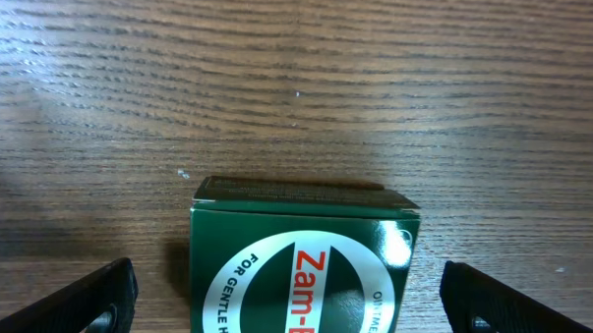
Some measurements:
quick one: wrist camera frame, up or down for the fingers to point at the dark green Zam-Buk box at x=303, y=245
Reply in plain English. Up from the camera's view.
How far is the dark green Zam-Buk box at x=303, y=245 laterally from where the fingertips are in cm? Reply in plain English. Something like 0.2 cm right.
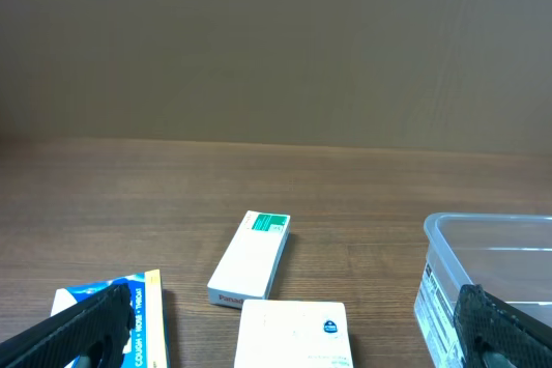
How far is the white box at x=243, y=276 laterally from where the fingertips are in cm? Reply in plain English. Something like 4.6 cm left.
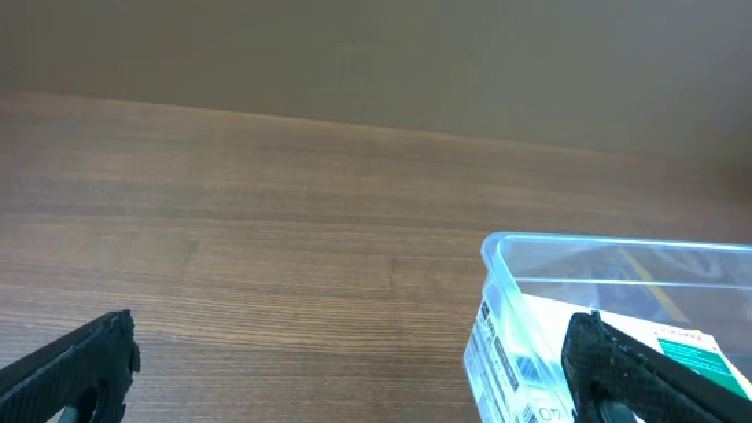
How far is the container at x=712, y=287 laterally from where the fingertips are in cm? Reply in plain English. Something like 24.7 cm right.
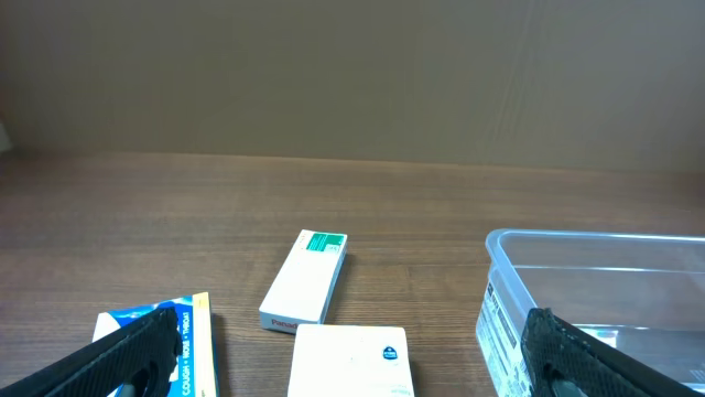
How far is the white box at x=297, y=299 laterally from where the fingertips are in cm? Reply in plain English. Something like 4.6 cm left.
